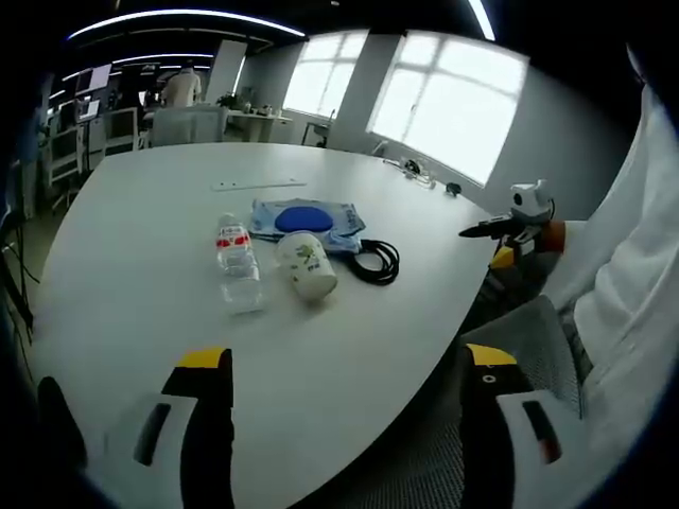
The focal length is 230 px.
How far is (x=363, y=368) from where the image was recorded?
0.778ft

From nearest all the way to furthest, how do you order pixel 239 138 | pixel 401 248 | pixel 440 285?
pixel 440 285 < pixel 401 248 < pixel 239 138

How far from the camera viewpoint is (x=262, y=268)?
0.320 metres

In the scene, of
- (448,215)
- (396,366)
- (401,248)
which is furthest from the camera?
(448,215)

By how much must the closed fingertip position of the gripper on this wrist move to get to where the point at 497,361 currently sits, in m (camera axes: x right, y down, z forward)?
(0.070, -0.002, -0.049)

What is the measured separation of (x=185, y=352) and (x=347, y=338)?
0.642 feet

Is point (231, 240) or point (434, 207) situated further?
point (434, 207)

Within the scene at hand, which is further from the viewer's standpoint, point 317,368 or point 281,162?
point 281,162

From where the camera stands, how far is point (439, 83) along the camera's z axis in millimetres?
1936

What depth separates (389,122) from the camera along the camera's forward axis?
8.334 ft

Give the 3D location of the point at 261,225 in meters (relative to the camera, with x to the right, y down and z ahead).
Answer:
(-0.159, -0.051, 0.391)

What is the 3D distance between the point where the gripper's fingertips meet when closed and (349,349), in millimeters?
147

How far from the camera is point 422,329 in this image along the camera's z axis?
318 mm

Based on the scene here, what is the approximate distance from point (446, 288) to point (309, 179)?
1.785 feet

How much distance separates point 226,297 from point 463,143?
2617 mm

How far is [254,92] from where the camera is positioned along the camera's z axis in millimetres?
4355

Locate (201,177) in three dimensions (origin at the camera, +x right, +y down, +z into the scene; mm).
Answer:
(-412, -212, 506)

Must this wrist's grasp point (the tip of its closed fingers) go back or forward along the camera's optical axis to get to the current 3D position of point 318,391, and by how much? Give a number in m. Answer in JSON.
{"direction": "forward", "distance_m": 0.073}

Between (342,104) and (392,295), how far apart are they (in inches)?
134.54

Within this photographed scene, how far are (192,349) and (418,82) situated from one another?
313.4 cm

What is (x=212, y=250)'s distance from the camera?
1.018 ft

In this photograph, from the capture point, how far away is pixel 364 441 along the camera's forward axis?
0.529ft

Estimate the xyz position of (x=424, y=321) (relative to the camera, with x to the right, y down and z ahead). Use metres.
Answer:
(0.124, 0.111, 0.334)

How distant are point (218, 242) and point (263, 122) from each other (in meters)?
3.660

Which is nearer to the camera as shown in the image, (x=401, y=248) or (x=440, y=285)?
(x=440, y=285)

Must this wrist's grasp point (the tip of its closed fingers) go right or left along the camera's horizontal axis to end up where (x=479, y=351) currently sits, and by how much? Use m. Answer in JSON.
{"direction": "right", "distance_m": 0.064}

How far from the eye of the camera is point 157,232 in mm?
288
